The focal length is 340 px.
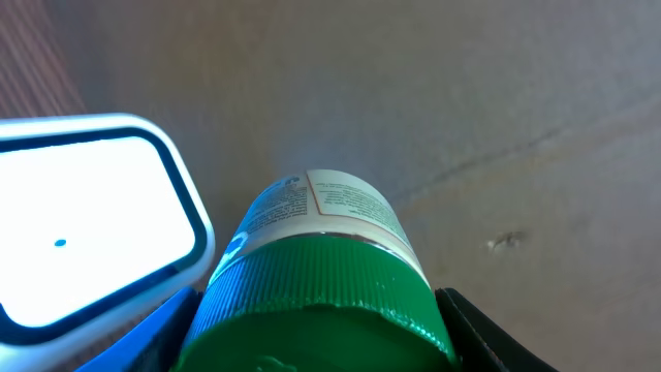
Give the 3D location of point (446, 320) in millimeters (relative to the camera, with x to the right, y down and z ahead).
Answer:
(30, 34, 84)

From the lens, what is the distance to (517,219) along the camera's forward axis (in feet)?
0.575

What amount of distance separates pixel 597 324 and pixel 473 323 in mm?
147

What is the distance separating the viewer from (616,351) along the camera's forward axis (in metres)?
0.166

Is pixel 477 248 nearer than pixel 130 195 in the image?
No

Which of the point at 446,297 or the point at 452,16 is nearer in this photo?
the point at 446,297

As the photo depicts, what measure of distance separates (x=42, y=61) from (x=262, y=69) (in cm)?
15.9

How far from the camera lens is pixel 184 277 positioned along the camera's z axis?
0.154 metres

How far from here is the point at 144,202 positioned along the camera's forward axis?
152mm

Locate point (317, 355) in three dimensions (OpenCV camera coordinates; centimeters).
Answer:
(-0.2, 3.3, 6.4)

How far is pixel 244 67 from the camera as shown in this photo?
0.733 ft

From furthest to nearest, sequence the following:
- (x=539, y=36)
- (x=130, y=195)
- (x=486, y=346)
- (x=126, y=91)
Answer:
(x=126, y=91) → (x=539, y=36) → (x=130, y=195) → (x=486, y=346)

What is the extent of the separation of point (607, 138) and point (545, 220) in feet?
0.159

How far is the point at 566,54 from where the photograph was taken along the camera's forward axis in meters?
0.166

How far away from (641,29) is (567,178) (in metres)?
0.076

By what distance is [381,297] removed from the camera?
2.62 inches

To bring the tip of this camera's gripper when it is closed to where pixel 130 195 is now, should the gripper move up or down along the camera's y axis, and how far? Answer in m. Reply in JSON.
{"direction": "up", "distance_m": 0.030}

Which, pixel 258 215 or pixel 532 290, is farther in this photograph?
pixel 532 290

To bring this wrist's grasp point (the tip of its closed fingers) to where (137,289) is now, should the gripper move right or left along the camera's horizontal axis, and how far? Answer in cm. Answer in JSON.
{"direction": "left", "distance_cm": 7.8}

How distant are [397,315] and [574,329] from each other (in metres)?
0.163

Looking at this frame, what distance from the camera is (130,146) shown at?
6.07 inches

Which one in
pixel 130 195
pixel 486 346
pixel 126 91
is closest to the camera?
pixel 486 346

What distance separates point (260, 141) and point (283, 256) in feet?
0.514

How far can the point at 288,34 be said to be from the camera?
8.40 inches

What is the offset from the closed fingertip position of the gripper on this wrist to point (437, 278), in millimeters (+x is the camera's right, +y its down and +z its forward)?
(62, 18, 94)

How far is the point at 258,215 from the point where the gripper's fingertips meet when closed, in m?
0.033

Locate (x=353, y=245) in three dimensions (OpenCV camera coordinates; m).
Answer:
(0.006, 0.014, 0.078)
